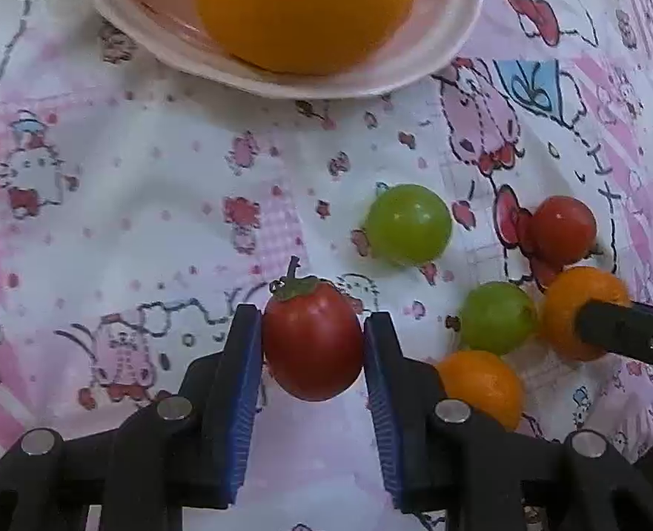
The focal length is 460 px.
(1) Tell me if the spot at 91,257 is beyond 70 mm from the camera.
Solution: Yes
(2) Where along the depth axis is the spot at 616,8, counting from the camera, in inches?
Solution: Around 9.4 in
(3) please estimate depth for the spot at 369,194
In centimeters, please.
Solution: Around 18.7 cm
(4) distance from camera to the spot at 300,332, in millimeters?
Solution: Around 117 mm
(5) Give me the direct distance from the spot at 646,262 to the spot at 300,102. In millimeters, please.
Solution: Around 225 mm
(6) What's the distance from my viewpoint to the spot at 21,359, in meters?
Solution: Around 0.136 m
